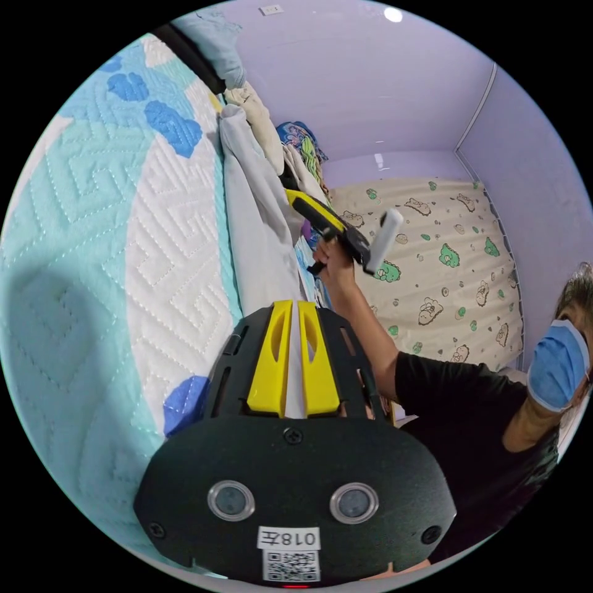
Report the depth value at point 389,183.
a. 1.28m b. 2.10m
a

Report the depth value at point 386,205.
a. 0.74m b. 1.29m
b

Report the depth value at point 378,198.
a. 1.30m b. 2.00m c. 3.07m
a

Report the depth value at point 434,210.
a. 1.88m b. 1.16m
b

Report the depth value at point 225,199.
a. 0.31m b. 0.18m
b

